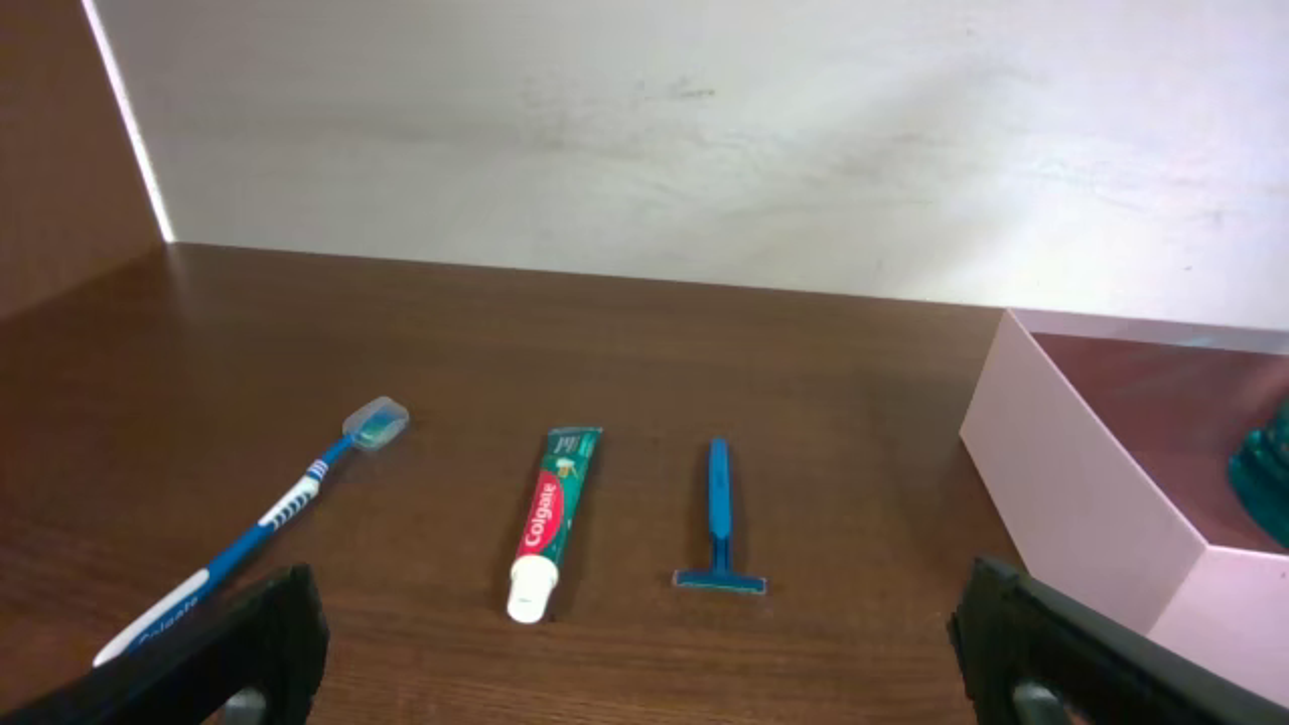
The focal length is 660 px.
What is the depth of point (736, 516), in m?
0.353
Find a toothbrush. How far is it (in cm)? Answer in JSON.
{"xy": [377, 421], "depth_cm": 39.1}
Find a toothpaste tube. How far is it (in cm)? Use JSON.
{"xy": [570, 442], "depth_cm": 38.0}
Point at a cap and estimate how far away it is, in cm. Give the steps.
Position in the image: (534, 574)
Edge pixels: (528, 624), (536, 556)
Apparent size = √((536 − 528)² + (624 − 556)²) = 68 px
Actual size ≈ 2.8 cm
Distance = focal length × actual size ÷ apparent size = 660 × 2.8 ÷ 68 = 27.2 cm
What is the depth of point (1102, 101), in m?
0.513
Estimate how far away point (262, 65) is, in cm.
56.3
